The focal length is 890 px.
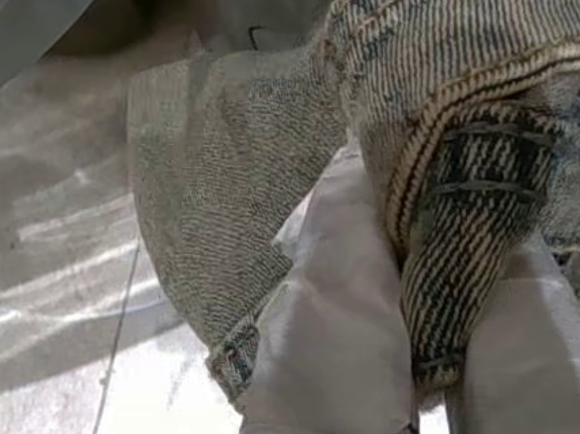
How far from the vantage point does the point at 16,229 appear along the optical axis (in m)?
0.802

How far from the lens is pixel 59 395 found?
769 mm

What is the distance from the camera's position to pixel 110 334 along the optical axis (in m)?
0.773

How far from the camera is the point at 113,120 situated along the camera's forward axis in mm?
818

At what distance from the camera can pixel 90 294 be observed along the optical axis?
0.782 metres

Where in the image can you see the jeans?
[553,3]

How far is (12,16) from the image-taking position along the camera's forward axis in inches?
16.05
